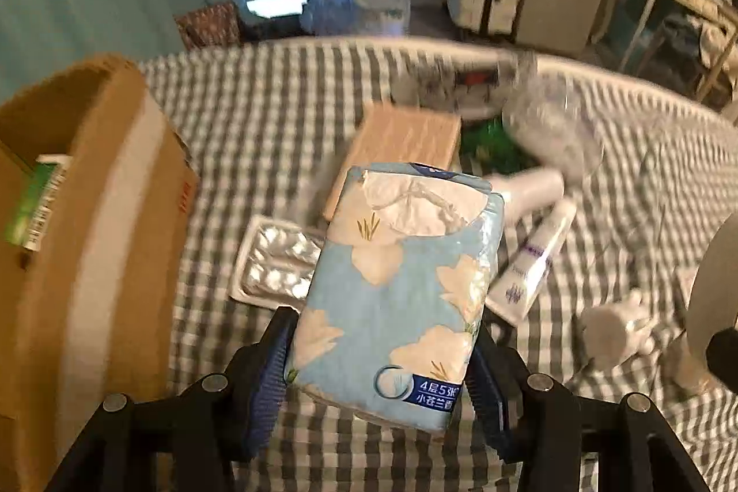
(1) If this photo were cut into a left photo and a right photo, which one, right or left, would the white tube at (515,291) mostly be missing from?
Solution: left
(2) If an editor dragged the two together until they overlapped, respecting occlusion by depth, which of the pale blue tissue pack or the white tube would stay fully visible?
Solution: the pale blue tissue pack
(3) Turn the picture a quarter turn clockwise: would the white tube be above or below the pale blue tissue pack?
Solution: below
